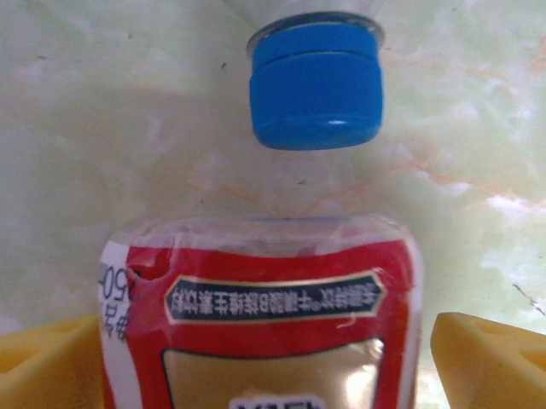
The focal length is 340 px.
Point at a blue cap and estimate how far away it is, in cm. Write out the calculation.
Location: (314, 85)
Opposite edges: (249, 83), (381, 78)
Size in pixels = √((381 - 249)² + (83 - 78)²) = 132 px
True size ≈ 2.8 cm
Depth = focal length · true size / size in pixels = 340 · 2.8 / 132 = 7.2 cm
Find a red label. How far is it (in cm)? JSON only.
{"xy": [264, 324], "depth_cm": 5.3}
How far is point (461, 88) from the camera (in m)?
0.117
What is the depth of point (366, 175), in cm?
11.1
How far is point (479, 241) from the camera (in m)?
0.119
